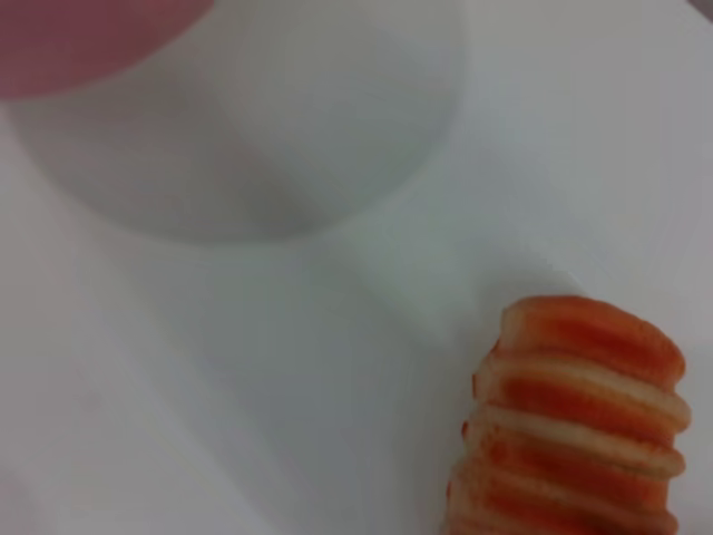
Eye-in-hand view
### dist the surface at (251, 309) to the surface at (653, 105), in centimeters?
Estimated: 15.8 cm.

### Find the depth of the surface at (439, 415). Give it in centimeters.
Roughly 19.7 cm from the viewpoint.

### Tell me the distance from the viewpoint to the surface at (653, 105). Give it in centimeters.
24.1 cm, roughly.

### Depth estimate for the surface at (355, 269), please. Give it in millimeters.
208 mm.

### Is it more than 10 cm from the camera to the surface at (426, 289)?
yes

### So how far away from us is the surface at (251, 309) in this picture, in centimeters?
Around 20.0 cm.

